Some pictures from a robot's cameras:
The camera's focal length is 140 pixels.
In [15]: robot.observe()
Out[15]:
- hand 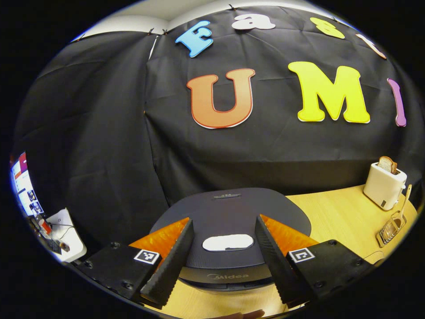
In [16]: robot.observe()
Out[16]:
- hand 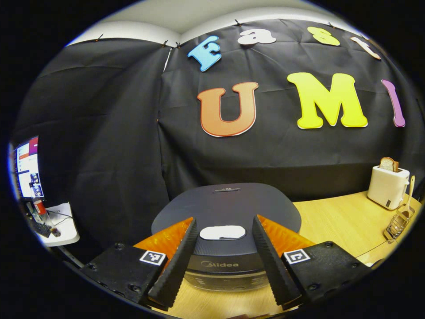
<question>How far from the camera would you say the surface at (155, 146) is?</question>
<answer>About 74.4 cm</answer>
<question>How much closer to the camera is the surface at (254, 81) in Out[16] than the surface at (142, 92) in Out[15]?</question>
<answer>10.1 cm</answer>
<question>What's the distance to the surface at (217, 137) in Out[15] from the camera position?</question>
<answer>About 56.2 cm</answer>
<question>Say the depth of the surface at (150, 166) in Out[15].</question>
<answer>About 69.8 cm</answer>
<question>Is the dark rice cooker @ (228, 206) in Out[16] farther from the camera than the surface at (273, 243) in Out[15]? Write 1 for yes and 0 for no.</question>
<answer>1</answer>
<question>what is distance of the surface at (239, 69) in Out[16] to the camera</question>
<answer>About 56.0 cm</answer>
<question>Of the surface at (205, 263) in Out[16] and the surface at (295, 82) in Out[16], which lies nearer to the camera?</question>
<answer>The surface at (205, 263) in Out[16]</answer>
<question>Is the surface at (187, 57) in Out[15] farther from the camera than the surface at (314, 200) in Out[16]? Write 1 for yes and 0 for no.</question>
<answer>1</answer>
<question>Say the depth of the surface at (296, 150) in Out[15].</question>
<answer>About 45.4 cm</answer>
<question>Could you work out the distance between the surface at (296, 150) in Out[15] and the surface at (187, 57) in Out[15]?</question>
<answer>About 74.2 cm</answer>
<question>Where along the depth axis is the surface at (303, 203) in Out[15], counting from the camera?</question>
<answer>About 44.2 cm</answer>
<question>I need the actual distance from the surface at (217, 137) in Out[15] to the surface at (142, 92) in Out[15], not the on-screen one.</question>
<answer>About 53.7 cm</answer>
